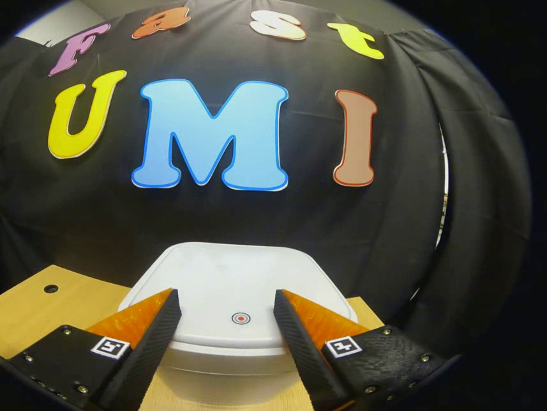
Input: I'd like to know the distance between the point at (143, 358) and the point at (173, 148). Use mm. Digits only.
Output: 410
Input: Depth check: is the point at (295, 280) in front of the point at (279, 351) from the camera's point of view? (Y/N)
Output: N.
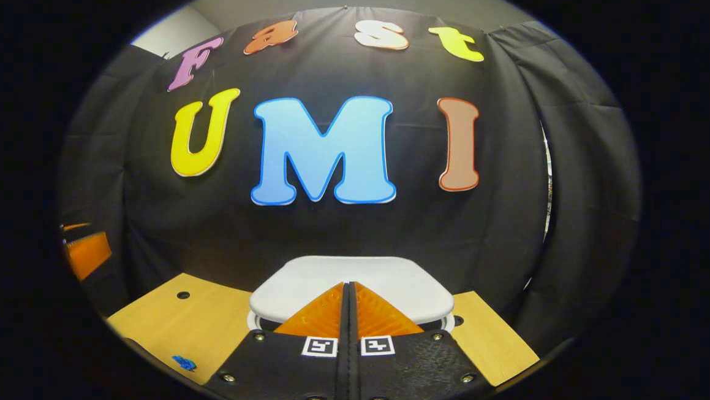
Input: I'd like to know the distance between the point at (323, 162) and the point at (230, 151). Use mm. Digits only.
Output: 257
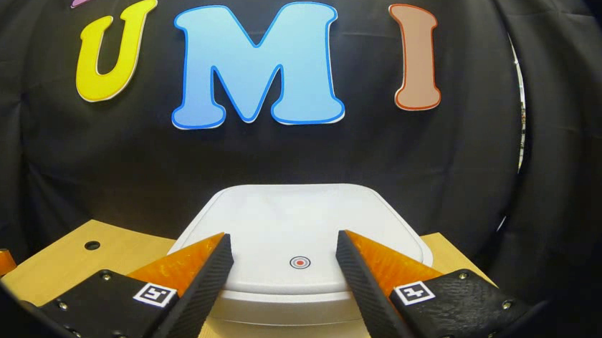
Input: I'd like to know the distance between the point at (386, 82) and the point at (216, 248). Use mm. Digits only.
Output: 457
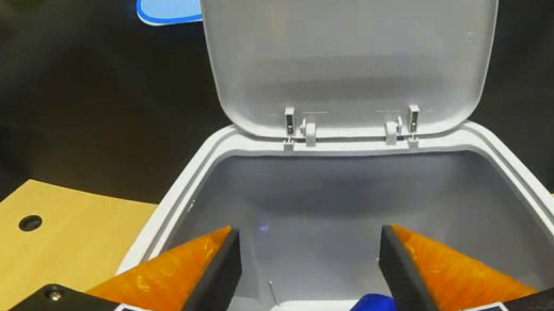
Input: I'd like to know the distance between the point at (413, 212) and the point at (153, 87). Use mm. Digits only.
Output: 362
